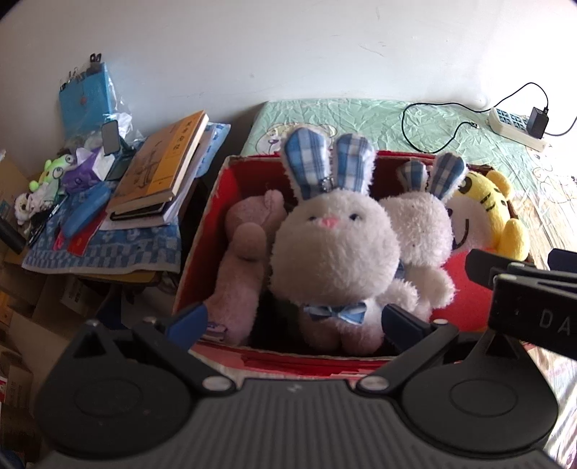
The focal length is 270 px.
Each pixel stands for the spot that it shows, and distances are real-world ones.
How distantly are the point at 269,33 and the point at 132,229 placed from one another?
19.20 inches

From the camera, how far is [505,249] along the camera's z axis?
0.168 m

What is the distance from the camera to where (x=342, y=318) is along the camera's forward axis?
162mm

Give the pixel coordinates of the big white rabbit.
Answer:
(335, 253)

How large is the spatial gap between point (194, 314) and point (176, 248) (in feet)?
0.999

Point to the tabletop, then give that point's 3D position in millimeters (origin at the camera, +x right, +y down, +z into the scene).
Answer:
(101,249), at (-363, 18, 402)

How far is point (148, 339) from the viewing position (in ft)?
0.246

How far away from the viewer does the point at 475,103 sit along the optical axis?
50.7 cm

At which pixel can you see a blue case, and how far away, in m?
(87, 213), 0.437 m

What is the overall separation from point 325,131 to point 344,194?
0.381 metres

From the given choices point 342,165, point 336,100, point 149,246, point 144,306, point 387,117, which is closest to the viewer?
point 342,165

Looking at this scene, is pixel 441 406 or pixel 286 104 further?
pixel 286 104

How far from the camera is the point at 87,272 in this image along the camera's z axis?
38.2 centimetres

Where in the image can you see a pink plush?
(245,260)

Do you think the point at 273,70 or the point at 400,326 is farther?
the point at 273,70

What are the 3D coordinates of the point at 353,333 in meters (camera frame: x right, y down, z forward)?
(0.039, 0.064, 0.173)

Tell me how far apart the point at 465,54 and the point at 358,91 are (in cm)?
28.8

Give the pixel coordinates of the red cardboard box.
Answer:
[202,245]

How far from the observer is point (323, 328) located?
7.26 inches

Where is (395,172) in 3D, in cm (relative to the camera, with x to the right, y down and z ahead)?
(9.8, -6.7, 24.8)

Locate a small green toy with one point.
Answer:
[54, 173]

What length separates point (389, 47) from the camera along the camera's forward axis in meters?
0.448

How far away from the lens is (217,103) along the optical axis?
1.983 feet
